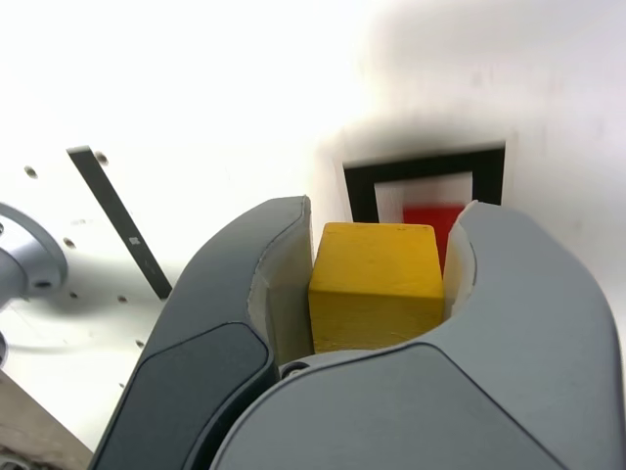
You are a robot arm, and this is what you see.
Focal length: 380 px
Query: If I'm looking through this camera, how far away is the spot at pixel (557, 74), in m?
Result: 0.199 m
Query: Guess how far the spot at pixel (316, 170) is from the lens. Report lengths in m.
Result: 0.251 m
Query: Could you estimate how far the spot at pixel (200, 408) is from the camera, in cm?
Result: 6.2 cm
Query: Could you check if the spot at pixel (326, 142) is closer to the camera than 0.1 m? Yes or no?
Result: no
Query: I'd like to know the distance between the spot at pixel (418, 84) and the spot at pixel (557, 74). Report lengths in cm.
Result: 7.1 cm
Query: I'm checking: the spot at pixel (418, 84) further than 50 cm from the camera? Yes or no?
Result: no
